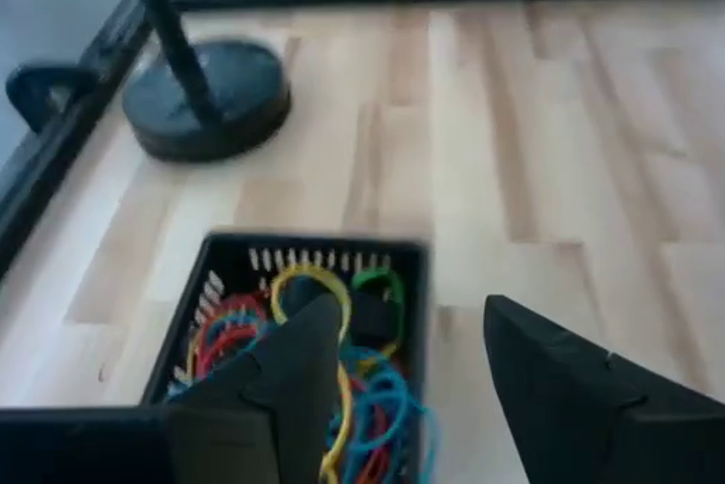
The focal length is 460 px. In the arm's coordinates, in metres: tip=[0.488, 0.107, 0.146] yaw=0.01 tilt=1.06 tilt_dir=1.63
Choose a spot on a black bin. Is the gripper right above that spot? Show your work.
Black bin: at (242, 259)
Where the gripper would land: (418, 424)
Gap right in the image ≈ -0.085 m
Gap up in the image ≈ 0.086 m
Image right, in the arm's axes = (cos(yaw), sin(yaw)) = (cos(0.01), sin(0.01)) = (1.000, 0.010)
Image up, in the arm's axes = (-sin(yaw), cos(yaw)) = (-0.010, 1.000)
Move = gap right · image right + gap up · image up = -0.085 · (1.000, 0.010) + 0.086 · (-0.010, 1.000) = (-0.086, 0.085) m
Goal = tip + move = (0.488, 0.107) + (-0.086, 0.085) = (0.402, 0.192) m
Length of the move = √((-0.086)² + 0.085²) = 0.121 m
Lined up (within 0.02 m)? 0.121 ≥ 0.02, so no
